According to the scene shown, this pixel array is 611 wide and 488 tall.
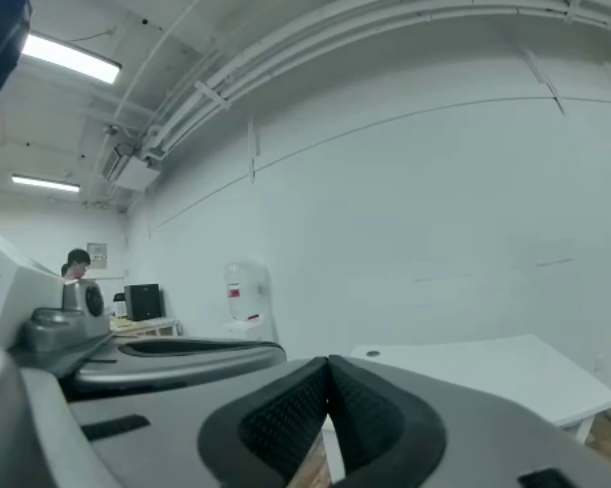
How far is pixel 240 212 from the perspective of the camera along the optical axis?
1833 millimetres

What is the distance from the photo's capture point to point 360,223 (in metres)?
1.24

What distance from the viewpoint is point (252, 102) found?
1953 millimetres

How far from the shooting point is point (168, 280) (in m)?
2.60

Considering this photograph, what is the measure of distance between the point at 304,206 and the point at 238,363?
4.647 feet

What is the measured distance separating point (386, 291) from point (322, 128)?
127.0 cm

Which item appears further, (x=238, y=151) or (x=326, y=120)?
(x=238, y=151)

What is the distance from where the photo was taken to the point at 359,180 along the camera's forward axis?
1.26 metres

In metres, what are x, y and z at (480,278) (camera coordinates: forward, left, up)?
(0.841, -0.934, -0.173)

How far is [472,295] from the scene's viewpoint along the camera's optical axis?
0.85m

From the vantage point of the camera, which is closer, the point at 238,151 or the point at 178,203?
the point at 238,151

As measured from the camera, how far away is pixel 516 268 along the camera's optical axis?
73.5 cm

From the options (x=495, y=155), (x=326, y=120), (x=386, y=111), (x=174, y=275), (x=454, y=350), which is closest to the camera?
(x=454, y=350)

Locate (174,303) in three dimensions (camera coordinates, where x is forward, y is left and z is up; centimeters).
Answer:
(248.7, 181.1, -78.2)

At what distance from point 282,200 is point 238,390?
1.58 metres

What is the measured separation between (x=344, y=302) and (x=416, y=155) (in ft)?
3.39

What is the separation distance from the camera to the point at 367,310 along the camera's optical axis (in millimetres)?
1170

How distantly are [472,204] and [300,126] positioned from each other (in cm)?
140.2

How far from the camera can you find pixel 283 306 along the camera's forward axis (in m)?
1.51

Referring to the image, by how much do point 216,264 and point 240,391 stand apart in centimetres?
210.4

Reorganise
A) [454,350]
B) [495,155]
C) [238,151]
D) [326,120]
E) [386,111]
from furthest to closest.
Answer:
[238,151] → [326,120] → [386,111] → [495,155] → [454,350]

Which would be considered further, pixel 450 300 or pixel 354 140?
pixel 354 140

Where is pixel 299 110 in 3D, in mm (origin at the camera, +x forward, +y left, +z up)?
(1602, 73, 1166)
